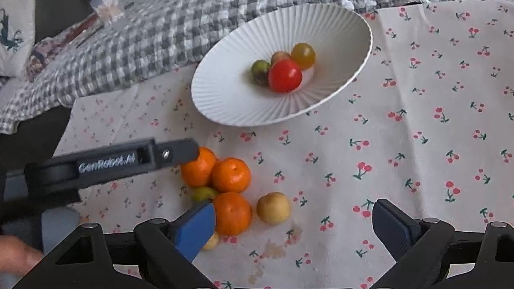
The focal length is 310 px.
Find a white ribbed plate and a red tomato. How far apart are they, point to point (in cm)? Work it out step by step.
White ribbed plate: pixel (227, 96), depth ≈ 34.8 cm
Red tomato: pixel (285, 75), depth ≈ 33.1 cm
Offset in the image plane ≈ 6.9 cm
Depth offset = 34.8 - 33.1 = 1.7 cm
Total distance = √(offset in the image plane² + depth offset²) = √(6.9² + 1.7²) = 7.1 cm
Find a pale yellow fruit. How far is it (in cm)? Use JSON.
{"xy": [273, 208], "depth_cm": 24.2}
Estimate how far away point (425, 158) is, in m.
0.246
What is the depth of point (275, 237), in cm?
24.3
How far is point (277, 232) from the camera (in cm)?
24.6
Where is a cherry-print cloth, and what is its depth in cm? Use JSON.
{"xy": [480, 134], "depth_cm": 23.8}
